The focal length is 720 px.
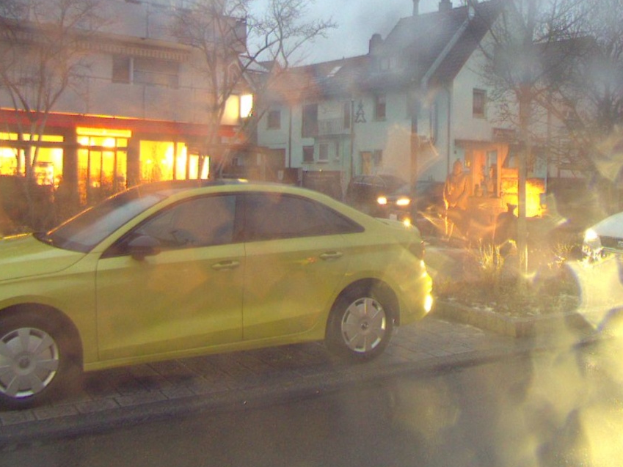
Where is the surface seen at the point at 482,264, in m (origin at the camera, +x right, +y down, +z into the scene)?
(2.02, 0.34, 8.63)

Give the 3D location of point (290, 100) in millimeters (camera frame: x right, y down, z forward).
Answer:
(-1379, -8593, 47677)

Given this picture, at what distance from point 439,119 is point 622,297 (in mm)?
29078

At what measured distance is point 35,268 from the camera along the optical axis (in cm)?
476

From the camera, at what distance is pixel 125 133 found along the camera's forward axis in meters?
27.0

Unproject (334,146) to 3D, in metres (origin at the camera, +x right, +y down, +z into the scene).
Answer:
(1.37, -4.97, 42.59)

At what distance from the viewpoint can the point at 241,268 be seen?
5.43 m

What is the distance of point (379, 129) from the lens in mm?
40227

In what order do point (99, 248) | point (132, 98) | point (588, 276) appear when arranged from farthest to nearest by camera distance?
point (132, 98) > point (588, 276) > point (99, 248)

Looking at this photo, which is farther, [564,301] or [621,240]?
[621,240]

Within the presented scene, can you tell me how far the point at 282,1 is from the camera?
33.7ft

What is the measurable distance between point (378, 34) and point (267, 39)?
37.0m

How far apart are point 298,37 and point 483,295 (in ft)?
16.9

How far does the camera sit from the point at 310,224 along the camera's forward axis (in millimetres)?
5835

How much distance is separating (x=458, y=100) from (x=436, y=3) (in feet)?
93.0

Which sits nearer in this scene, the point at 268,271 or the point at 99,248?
the point at 99,248

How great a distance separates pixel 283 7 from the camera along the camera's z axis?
10.1 metres

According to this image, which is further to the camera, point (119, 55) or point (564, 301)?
point (119, 55)

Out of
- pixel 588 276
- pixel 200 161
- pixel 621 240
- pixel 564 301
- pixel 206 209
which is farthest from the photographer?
pixel 200 161

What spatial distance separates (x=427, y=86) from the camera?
37.1 m

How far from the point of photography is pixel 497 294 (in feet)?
26.9

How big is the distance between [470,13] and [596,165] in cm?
1474

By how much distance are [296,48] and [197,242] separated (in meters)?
6.74
